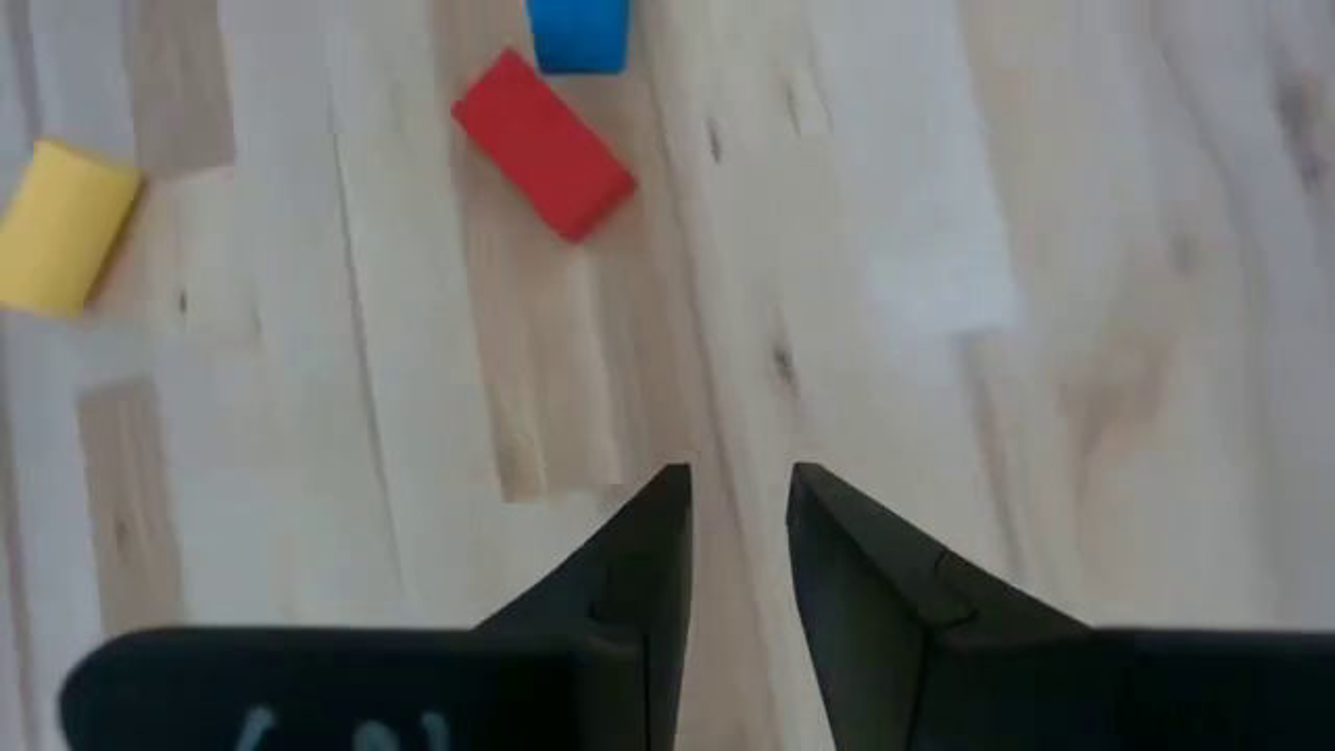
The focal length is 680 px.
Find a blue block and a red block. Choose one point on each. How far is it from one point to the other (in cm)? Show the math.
Blue block: pixel (576, 44), depth ~ 22.5 cm
Red block: pixel (522, 124), depth ~ 22.0 cm
Difference across the image ~ 3.3 cm
Depth difference = 22.5 - 22.0 = 0.5 cm
Distance = sqrt(difference across the image**2 + depth difference**2) = sqrt(3.3**2 + 0.5**2) = 3.3 cm
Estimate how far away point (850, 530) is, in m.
0.08
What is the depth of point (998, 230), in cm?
20.2
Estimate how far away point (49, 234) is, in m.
0.25
